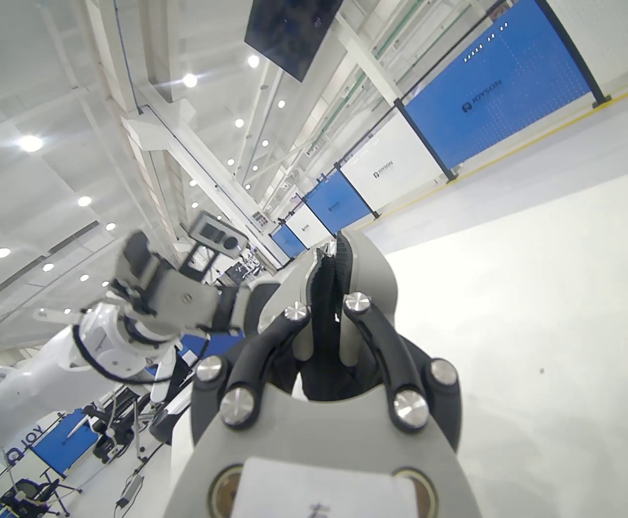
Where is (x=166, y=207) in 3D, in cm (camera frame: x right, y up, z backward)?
(-355.4, 90.8, -523.1)

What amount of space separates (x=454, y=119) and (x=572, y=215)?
2950 mm

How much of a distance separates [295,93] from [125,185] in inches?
147.66

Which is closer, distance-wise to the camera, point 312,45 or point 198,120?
point 312,45

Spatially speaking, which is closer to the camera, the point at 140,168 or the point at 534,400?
the point at 534,400

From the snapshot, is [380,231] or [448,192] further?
[380,231]

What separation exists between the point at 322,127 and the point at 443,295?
527.7 cm

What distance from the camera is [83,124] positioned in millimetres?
2832

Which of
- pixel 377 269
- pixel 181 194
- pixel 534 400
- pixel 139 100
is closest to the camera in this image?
pixel 377 269

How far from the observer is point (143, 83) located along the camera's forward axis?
3058mm

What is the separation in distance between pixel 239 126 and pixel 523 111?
4858 mm

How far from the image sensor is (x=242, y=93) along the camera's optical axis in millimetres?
4317

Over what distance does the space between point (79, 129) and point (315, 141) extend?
155.84 inches

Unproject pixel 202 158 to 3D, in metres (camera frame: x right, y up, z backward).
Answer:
(-2.003, 1.509, -3.905)

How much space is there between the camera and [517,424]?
0.152 meters

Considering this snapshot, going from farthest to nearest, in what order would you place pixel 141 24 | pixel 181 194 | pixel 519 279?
pixel 181 194
pixel 141 24
pixel 519 279

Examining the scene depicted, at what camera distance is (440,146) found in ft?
9.304

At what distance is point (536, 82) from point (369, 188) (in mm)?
2261

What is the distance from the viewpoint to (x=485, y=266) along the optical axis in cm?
30.6

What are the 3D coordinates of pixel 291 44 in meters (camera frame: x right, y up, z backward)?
(-0.360, 2.472, -2.762)

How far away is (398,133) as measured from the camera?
122.12 inches

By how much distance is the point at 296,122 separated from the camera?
5092mm

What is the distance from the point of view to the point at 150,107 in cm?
339.1
